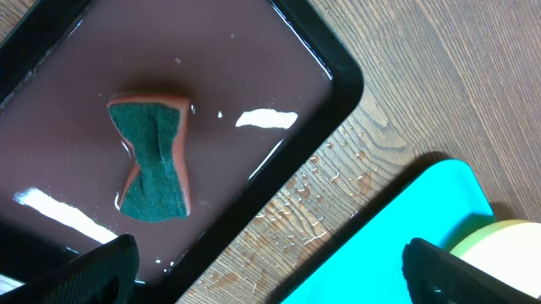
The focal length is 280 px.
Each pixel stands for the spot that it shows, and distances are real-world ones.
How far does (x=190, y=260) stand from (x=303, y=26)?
0.715 ft

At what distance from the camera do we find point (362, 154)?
27.8cm

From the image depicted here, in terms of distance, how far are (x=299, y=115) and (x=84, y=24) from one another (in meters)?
0.169

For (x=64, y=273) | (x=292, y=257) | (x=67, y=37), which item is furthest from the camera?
(x=292, y=257)

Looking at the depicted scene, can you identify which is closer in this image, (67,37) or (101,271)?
(101,271)

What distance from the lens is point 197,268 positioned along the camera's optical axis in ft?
0.747

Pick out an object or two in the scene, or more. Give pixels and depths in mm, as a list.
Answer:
- small dark maroon black-rimmed tray (339, 76): 233 mm

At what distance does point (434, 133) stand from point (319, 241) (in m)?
0.172

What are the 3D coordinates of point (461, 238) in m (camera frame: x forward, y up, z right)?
(0.358, -0.113, 0.251)

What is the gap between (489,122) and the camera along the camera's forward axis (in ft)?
1.034

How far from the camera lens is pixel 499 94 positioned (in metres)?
0.307

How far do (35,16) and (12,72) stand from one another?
0.146 feet

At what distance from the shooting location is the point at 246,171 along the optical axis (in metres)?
0.244

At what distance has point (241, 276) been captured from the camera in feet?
0.924

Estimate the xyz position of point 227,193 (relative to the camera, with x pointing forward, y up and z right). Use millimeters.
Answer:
(246, -36, -39)

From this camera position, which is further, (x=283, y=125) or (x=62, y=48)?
(x=283, y=125)

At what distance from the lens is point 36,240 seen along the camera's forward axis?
0.209 meters

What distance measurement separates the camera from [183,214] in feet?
0.695
